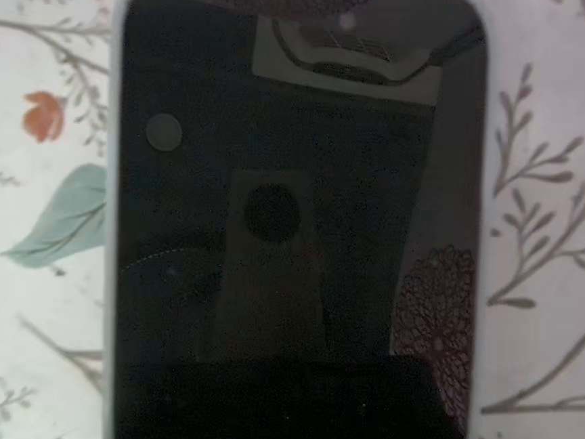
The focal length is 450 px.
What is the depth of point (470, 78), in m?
0.098
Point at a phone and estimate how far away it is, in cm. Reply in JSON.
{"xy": [298, 127], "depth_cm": 9.9}
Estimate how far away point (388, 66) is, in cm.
9.8
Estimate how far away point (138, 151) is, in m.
0.099
